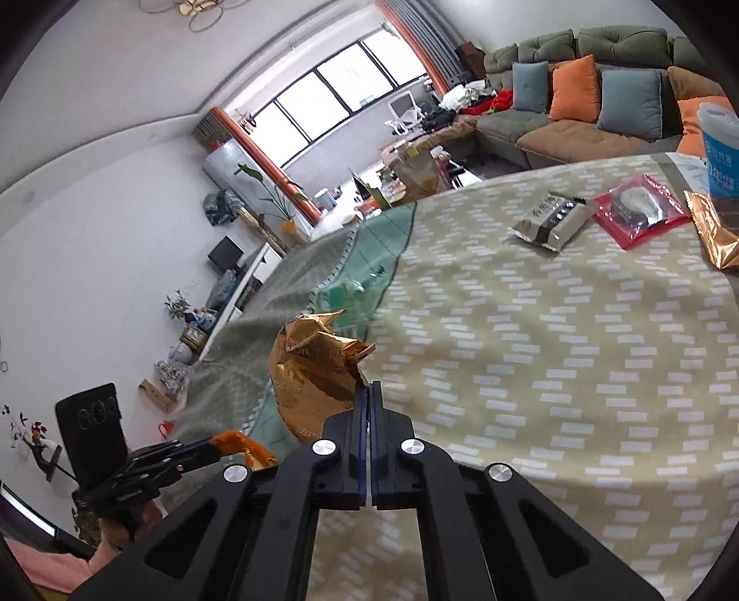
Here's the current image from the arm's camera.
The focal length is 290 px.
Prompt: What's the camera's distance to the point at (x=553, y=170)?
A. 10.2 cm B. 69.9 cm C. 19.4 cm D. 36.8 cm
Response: C

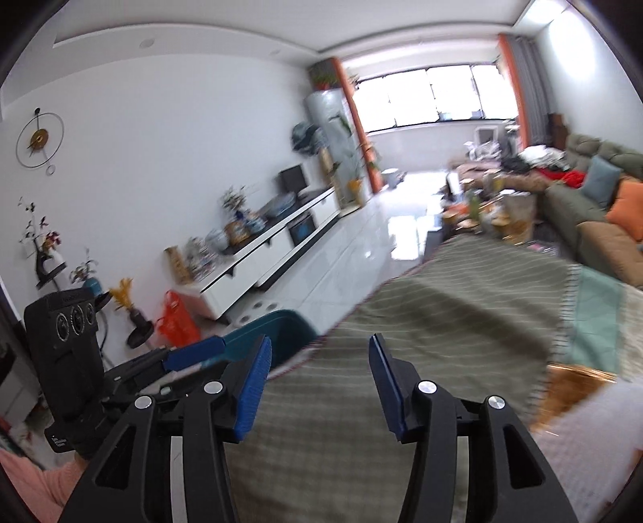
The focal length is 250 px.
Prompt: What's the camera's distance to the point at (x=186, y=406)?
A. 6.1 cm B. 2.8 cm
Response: A

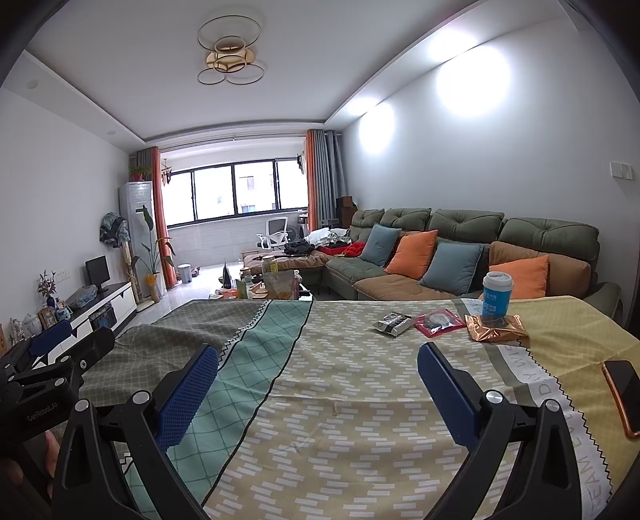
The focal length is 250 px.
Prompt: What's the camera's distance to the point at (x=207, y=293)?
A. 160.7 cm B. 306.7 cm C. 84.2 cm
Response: B

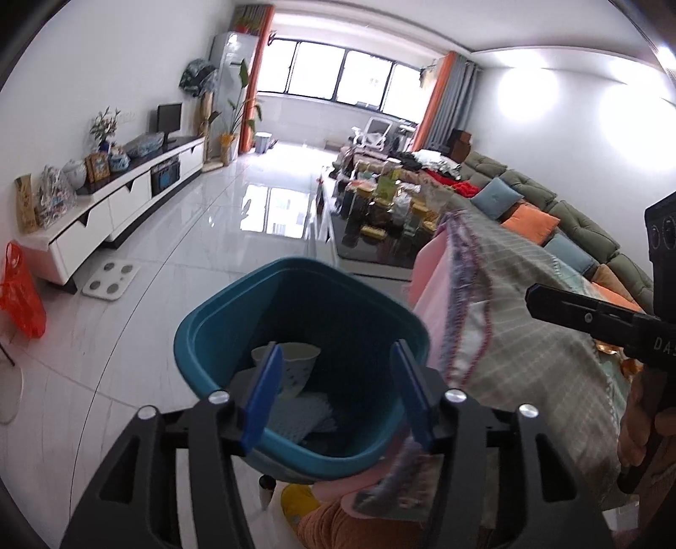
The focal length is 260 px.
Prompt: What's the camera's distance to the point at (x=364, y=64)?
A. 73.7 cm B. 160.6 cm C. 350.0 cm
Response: C

